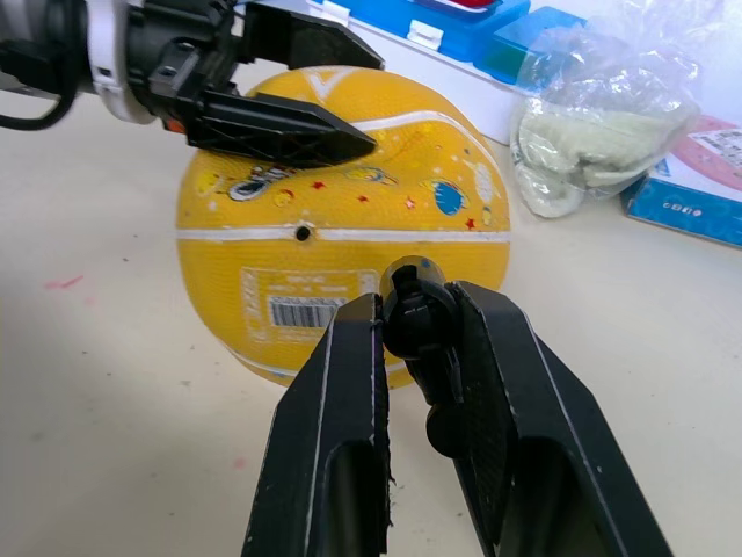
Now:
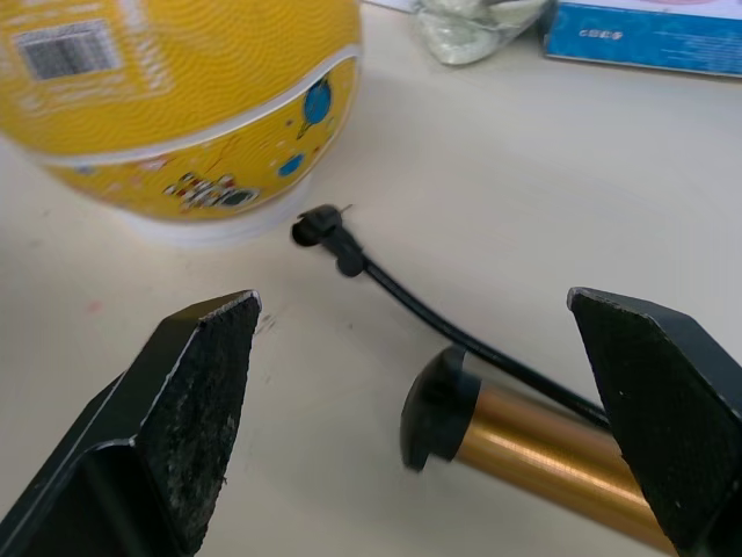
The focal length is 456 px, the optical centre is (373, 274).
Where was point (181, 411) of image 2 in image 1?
on the gripper
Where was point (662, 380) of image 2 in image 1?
on the gripper
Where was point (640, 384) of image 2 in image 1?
on the gripper
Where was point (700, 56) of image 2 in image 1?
out of view
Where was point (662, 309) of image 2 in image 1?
on the gripper
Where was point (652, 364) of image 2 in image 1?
on the gripper
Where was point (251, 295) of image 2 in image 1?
on the gripper
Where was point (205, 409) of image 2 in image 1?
on the gripper
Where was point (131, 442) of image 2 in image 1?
on the gripper
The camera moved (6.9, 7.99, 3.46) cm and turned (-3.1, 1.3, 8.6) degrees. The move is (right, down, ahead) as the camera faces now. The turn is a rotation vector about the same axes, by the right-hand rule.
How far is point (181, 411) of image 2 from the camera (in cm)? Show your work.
Same point in image 1: it moves with the camera, so can't triangulate
Depth ≈ 6.5 cm
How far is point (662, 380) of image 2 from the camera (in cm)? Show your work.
Same point in image 1: it moves with the camera, so can't triangulate
Depth ≈ 7.0 cm
